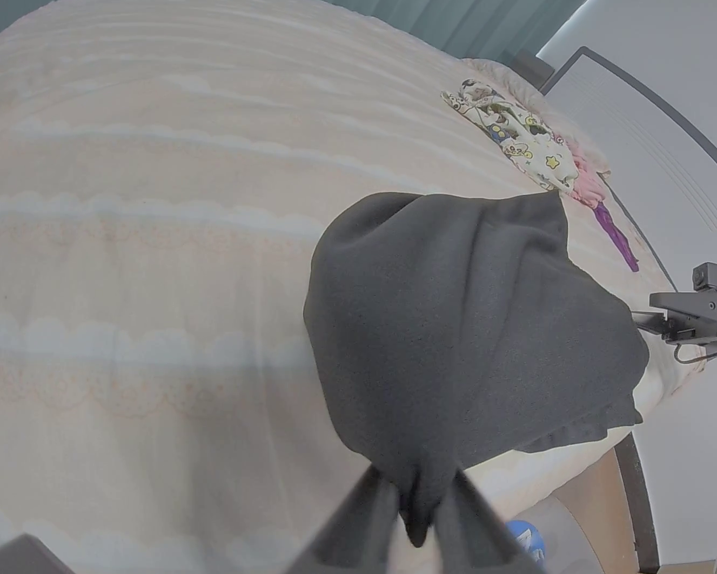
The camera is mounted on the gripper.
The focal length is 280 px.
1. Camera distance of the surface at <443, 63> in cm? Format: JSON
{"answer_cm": 75.2}
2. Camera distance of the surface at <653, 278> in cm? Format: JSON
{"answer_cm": 54.2}
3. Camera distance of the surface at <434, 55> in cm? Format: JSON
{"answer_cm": 79.0}
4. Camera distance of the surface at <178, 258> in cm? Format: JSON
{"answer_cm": 12.6}
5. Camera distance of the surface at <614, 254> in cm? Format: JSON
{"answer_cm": 42.2}
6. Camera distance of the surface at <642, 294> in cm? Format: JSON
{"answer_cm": 39.1}
